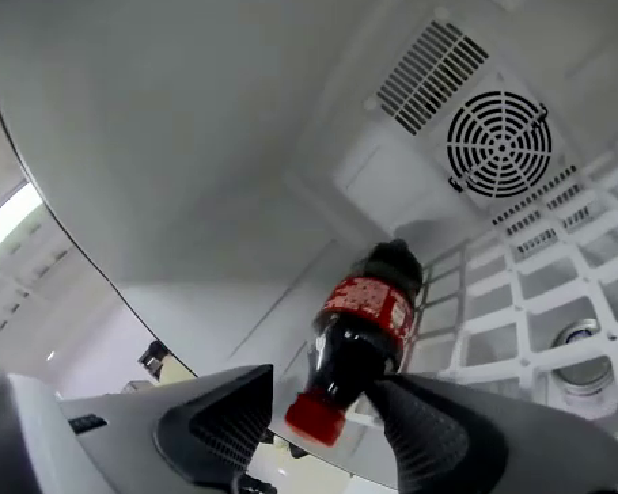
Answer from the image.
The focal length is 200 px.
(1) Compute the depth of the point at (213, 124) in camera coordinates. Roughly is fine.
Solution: roughly 112 mm
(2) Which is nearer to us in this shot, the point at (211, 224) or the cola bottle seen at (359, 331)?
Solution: the cola bottle seen at (359, 331)
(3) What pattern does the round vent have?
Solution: It has concentric dark ring-shaped slots crossed by light spokes.
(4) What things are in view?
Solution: A dark bottle with a red cap, a white grid shelf, a round vent, slotted vents, a round metallic-looking item under the shelf and two gripper fingers.
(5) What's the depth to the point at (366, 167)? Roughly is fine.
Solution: roughly 195 mm
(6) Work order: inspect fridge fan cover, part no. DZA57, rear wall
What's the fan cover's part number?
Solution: The fan cover's part number is DZA57.
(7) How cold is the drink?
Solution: Can't tell from the photo.
